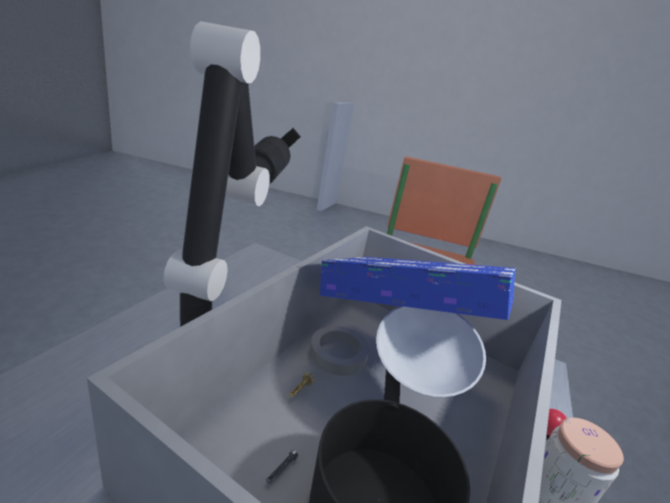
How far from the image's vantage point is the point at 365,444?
0.54 m

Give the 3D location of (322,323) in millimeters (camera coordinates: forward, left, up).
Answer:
(792, 25, -147)

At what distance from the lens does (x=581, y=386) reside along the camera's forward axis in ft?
6.02

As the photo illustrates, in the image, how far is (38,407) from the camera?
52.3cm

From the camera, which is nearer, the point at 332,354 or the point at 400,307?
the point at 400,307

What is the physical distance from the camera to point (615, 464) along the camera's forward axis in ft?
1.48

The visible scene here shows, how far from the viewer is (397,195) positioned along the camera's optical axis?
1756 mm

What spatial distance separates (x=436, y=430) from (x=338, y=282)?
0.24 metres

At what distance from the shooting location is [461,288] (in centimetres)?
51.9

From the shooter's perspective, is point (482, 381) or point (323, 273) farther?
point (482, 381)

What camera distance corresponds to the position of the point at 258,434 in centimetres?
53.9

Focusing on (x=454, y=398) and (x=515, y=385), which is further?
(x=515, y=385)

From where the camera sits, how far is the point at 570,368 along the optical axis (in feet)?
6.38

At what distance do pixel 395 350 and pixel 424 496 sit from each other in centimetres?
18.5

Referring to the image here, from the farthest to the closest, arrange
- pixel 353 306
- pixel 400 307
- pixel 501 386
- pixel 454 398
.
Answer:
pixel 353 306
pixel 501 386
pixel 454 398
pixel 400 307

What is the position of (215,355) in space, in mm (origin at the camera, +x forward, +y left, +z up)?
(522, 161, -141)

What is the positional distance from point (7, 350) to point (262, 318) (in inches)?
56.57

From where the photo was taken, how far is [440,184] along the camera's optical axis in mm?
1703

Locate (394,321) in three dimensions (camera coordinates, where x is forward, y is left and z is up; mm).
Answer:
(590, -91, -107)

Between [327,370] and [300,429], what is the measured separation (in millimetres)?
127

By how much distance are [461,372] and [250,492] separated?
31.5 cm

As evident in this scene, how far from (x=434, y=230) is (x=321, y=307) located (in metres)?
1.15

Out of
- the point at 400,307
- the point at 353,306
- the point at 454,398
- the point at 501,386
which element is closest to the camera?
the point at 400,307
